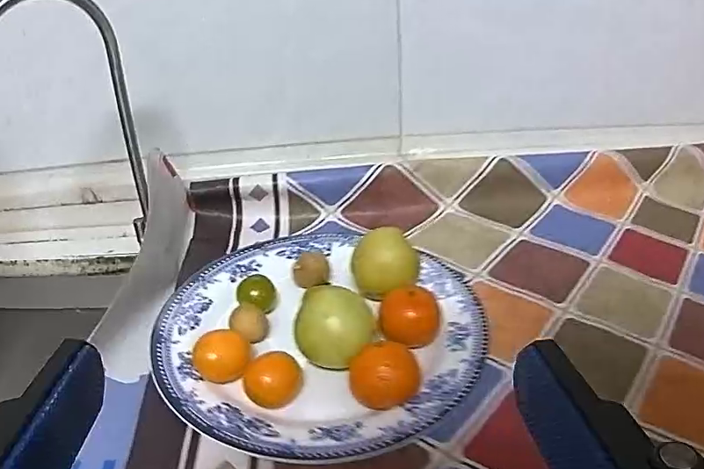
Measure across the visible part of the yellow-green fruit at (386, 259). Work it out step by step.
Physical span ≈ 4.6 cm
Endpoints: (353, 275), (413, 247)
Span in pixels = √((413 - 353)² + (275 - 247)²) = 66 px
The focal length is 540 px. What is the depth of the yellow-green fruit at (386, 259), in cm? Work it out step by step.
Depth = focal length × physical span / span in pixels = 540 × 4.6 / 66 = 37.6 cm
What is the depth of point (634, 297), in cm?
35.2
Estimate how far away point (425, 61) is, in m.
0.469
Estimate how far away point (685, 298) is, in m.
0.342
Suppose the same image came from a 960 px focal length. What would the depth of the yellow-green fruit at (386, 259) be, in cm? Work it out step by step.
Depth = focal length × physical span / span in pixels = 960 × 4.6 / 66 = 66.9 cm
